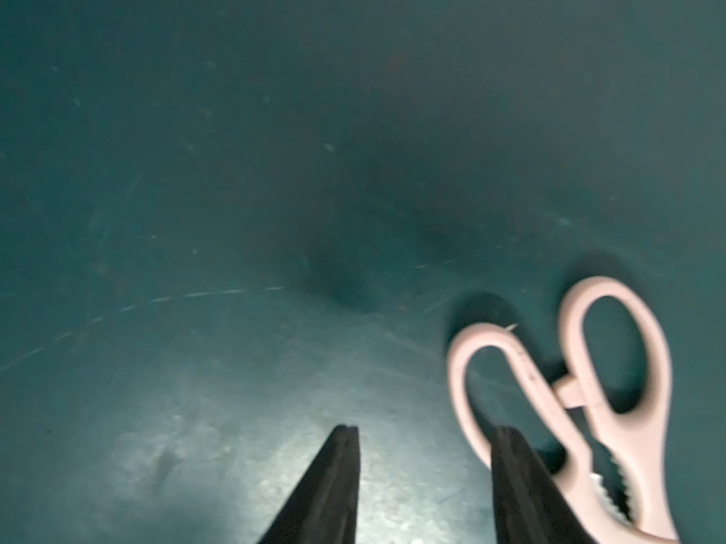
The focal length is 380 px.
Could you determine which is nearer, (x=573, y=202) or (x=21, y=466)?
(x=573, y=202)

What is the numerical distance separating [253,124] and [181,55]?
25 mm

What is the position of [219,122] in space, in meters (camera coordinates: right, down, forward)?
(-0.040, -0.041, 0.116)

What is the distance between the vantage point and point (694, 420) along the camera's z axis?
0.431ft

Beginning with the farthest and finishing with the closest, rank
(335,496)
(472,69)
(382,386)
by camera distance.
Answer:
(382,386) > (472,69) > (335,496)

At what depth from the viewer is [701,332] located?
0.124 meters

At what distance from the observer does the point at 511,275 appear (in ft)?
0.403

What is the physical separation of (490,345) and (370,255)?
1.90 inches

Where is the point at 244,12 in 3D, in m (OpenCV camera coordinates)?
(-0.033, -0.069, 0.110)

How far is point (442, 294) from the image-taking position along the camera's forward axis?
125 mm

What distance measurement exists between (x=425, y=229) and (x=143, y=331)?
3.53 inches

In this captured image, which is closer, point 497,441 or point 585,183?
point 497,441

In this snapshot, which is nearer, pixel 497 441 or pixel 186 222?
pixel 497 441

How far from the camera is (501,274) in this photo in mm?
123

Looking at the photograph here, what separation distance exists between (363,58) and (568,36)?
2.59 inches

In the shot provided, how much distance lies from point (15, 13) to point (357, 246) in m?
0.106

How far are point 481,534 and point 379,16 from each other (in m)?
0.169

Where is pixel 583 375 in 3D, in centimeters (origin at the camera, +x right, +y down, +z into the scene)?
(7.6, 3.4, 12.3)

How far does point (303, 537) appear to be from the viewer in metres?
0.070

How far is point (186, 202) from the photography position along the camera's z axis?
0.397 ft

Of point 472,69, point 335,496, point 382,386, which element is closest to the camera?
point 335,496

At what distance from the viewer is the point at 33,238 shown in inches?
4.90

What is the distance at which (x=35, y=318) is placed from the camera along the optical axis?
0.129 metres
